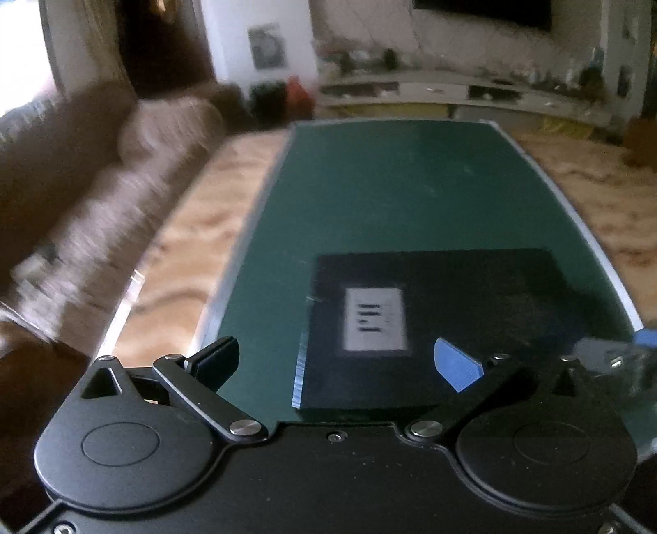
Point <333, 139> appears at a camera distance of 2 feet.
Point <395, 162> appears at a camera distance of 2 feet.
Point <464, 75> appears at a camera distance of 5 feet.
Point <401, 96> appears at a camera distance of 5 feet.
